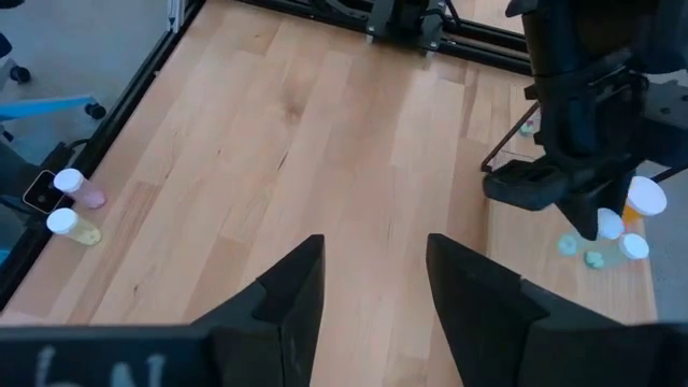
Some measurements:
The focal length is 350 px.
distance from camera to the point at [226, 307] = 6 cm
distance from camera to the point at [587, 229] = 30 cm
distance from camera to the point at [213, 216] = 44 cm
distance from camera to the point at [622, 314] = 39 cm
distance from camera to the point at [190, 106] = 51 cm
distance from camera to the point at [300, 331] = 7 cm
